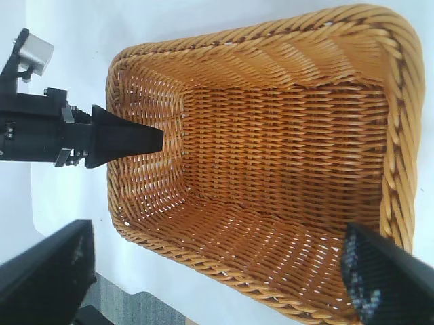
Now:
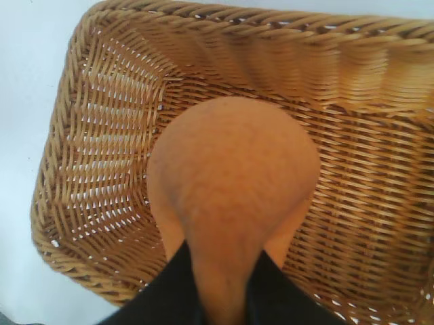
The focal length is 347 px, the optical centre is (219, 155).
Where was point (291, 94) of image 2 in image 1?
[263, 84]
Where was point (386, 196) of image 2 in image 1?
[345, 148]
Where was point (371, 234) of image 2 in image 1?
[339, 181]
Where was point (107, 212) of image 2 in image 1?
[160, 199]
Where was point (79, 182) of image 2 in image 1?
[136, 181]
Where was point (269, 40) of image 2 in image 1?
[217, 54]
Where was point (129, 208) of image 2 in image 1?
[177, 194]
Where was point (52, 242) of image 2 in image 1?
[124, 223]
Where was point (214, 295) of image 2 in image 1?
moved
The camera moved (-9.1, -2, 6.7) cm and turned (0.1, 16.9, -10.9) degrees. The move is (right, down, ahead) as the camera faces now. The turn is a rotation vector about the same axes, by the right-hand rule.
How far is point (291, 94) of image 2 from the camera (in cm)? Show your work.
Same point in image 1: (263, 84)
Lens distortion: small
With the camera's turn undone = (263, 84) rotated by (-0.1, -16.9, 10.9) degrees = (173, 84)
Shift in x = 173 - 291 = -118 px
Pixels from centre = 173 - 219 = -46 px
Depth = (focal length * move right - pixels from centre * move ahead) / shift = (347 * (-9.1) - (-46) * 6.7) / (-118) = (-3157.7 - (-308.2)) / (-118) = -2849.5 / (-118) = 24.1 cm
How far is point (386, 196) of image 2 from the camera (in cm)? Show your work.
Same point in image 1: (345, 148)
Lens distortion: small
With the camera's turn undone = (345, 148) rotated by (-0.1, -16.9, 10.9) degrees = (237, 162)
Shift in x = 237 - 386 = -149 px
Pixels from centre = 237 - 219 = 18 px
Depth = (focal length * move right - pixels from centre * move ahead) / shift = (347 * (-9.1) - 18 * 6.7) / (-149) = (-3157.7 - 120.6) / (-149) = -3278.3 / (-149) = 22.0 cm
